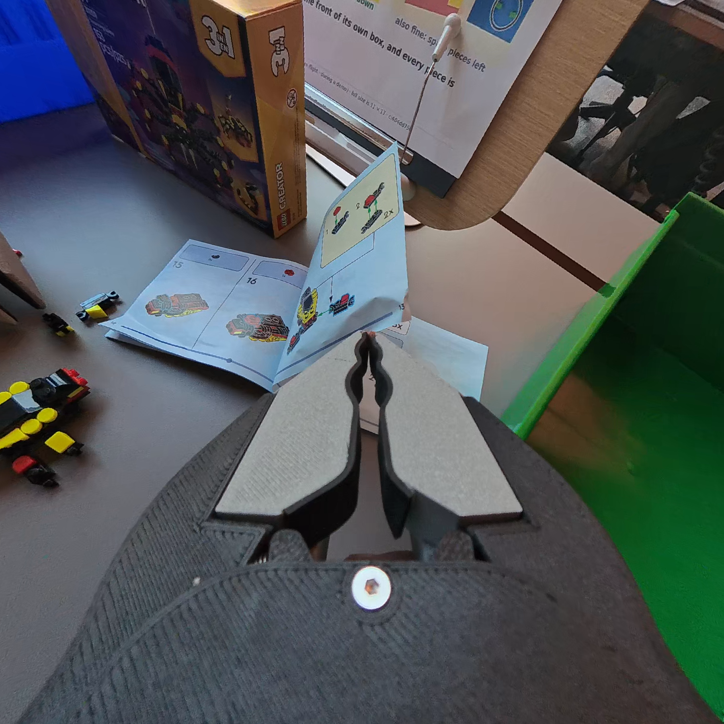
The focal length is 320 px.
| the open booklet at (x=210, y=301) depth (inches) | 9 |
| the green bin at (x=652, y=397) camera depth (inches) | 10 |
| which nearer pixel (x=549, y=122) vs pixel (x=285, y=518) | pixel (x=285, y=518) |
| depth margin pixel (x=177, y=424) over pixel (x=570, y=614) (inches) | 6 |
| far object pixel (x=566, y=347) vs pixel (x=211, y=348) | pixel (x=211, y=348) |
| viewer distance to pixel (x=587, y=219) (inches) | 14 |
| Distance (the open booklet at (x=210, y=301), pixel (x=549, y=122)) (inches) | 10 |
